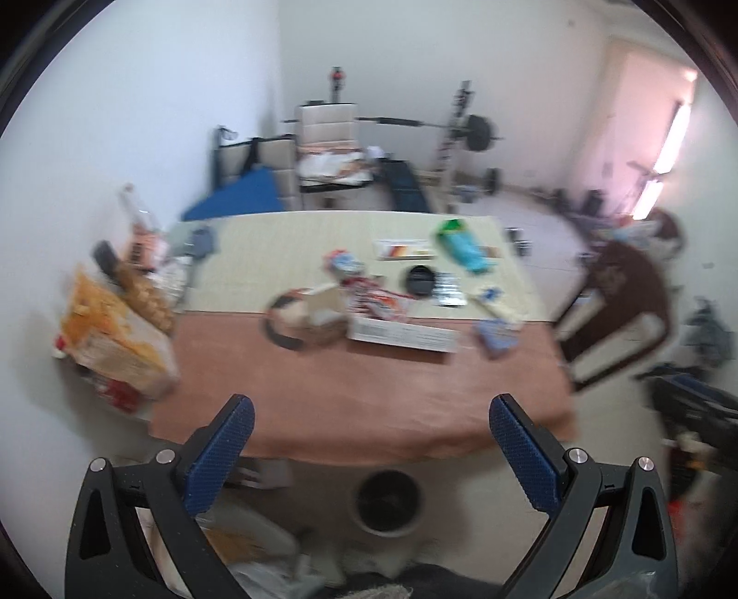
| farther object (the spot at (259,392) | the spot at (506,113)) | The spot at (506,113) |
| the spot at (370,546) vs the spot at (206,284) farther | The spot at (370,546) |
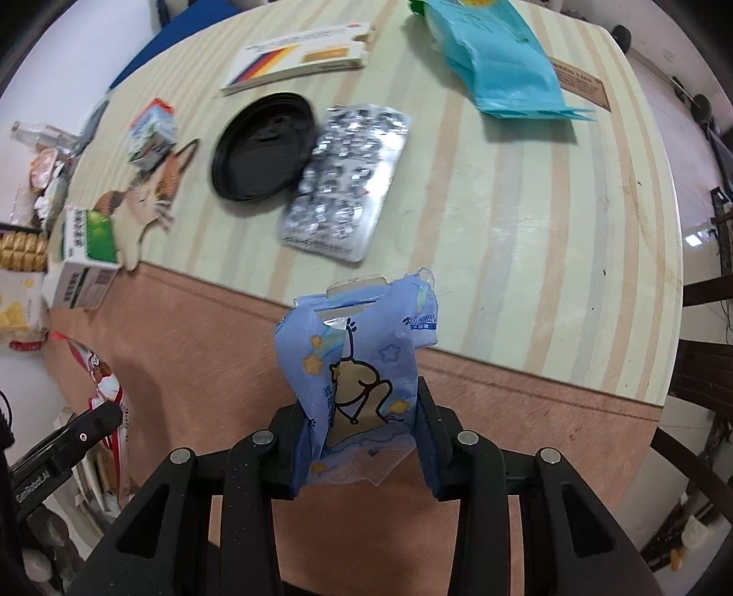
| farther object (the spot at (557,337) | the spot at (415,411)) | The spot at (557,337) |
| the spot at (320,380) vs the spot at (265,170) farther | The spot at (265,170) |
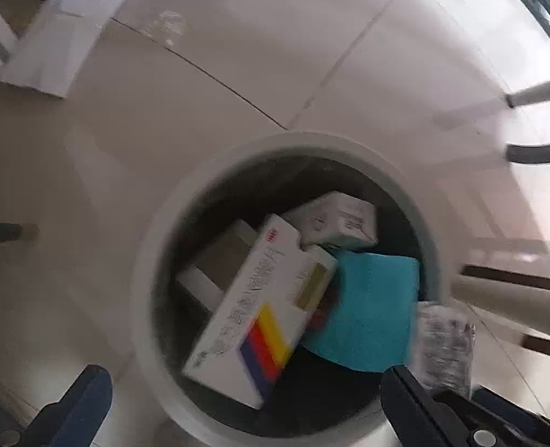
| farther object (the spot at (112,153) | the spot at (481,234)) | The spot at (481,234) |
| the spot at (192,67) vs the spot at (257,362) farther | The spot at (192,67) |
